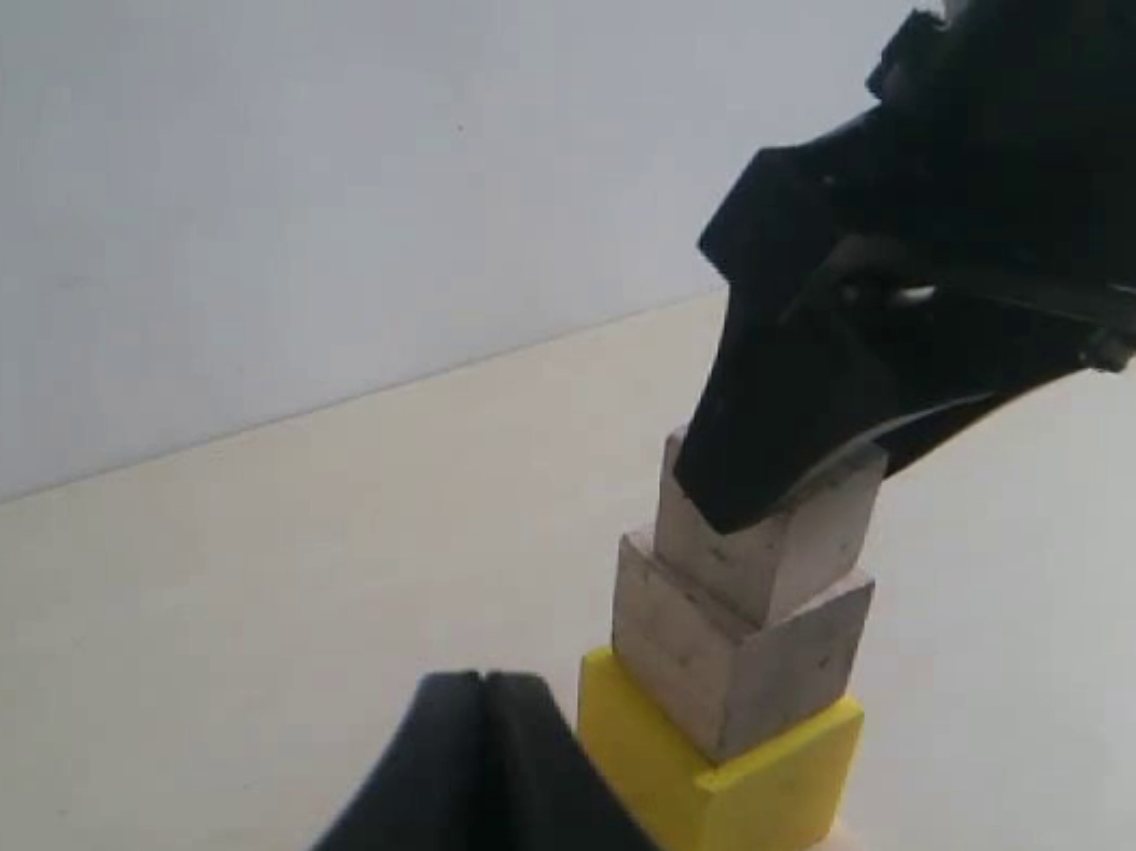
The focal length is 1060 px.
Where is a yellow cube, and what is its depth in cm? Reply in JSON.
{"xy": [727, 819], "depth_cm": 30.7}
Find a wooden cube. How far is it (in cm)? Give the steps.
Position in the image: (731, 679)
Edge pixels: (612, 633), (847, 678)
Span in pixels = √((847 − 612)² + (678 − 633)²) = 239 px
Actual span ≈ 6.8 cm
Distance = focal length × actual span ÷ span in pixels = 1060 × 6.8 ÷ 239 = 30.2 cm
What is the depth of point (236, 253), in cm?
62.4
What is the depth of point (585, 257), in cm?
75.8
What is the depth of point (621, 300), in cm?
79.7
